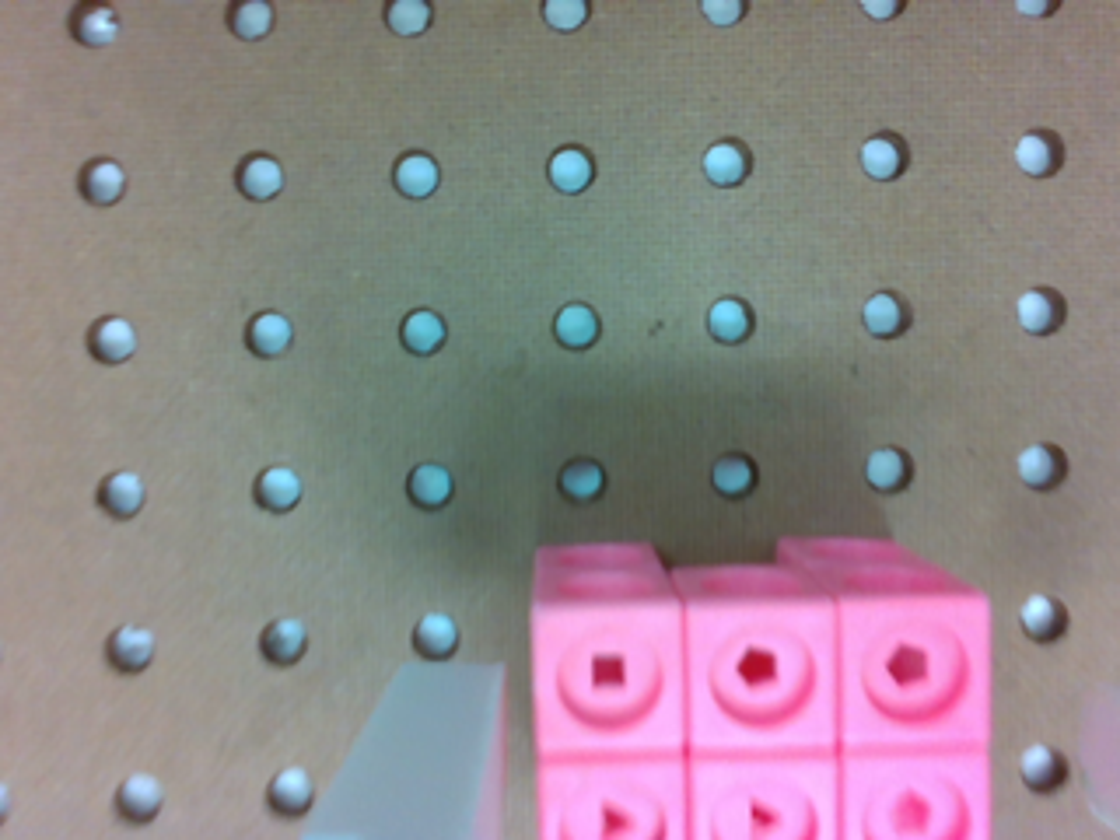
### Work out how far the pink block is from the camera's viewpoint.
140 mm.

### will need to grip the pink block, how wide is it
19 mm.

